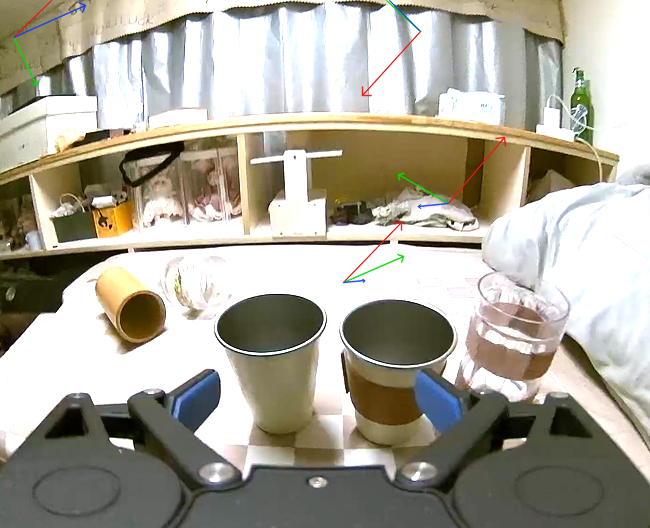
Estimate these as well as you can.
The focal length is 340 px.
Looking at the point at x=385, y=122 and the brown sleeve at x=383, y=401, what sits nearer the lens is the brown sleeve at x=383, y=401.
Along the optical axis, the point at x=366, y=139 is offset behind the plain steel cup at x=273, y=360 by 73.6 cm.
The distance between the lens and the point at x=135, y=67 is 92.5 cm.
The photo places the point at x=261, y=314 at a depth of 28.0 cm.
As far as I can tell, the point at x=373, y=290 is 48.7 cm from the camera.
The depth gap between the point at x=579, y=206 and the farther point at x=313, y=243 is 28.4 cm.
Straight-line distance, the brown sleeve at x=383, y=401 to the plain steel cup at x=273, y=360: 8.1 cm.
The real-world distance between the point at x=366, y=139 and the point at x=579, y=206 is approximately 61.7 cm.
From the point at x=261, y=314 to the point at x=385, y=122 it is 58.4 cm.
